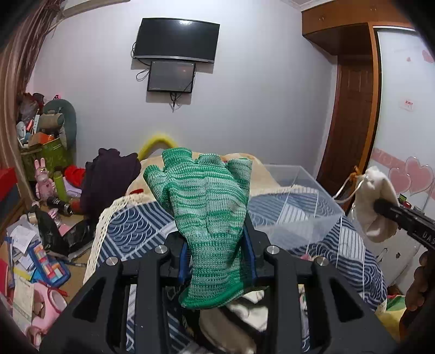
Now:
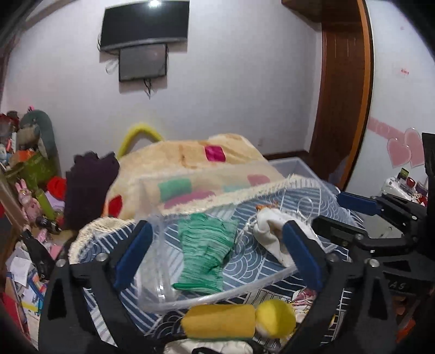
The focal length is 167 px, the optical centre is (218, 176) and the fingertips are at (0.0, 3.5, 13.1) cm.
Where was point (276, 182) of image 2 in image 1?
[282, 187]
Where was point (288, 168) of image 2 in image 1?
[292, 174]
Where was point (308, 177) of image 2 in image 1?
[309, 186]
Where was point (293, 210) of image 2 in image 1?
[295, 206]
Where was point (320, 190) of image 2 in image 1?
[318, 195]
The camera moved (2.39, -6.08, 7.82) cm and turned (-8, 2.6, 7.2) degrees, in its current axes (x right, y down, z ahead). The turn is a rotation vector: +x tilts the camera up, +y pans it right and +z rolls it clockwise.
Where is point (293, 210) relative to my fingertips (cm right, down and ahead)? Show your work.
In image 1: (295, 206)
Lens distortion: small
Without the rotation = (295, 206) rotated by (8, -2.6, -7.2) degrees = (287, 173)
Disparity in y = 173 - 210 = -37 px
Pixels from centre = 173 - 176 = -3 px
Depth = (focal length * move down - pixels from centre * move ahead) / disparity = (167 * (-6.08) - (-3) * 7.82) / (-37) = (-1015.36 - (-23.46)) / (-37) = -991.9 / (-37) = 26.8 cm
Right of the camera ≈ 13.3 cm
Down from the camera ≈ 6.0 cm
Offset = (right, down, depth) - fingertips = (13.3, 6.0, 26.8) - (0.0, 3.5, 13.1) = (13.3, 2.5, 13.7) cm
Between the fingers? no
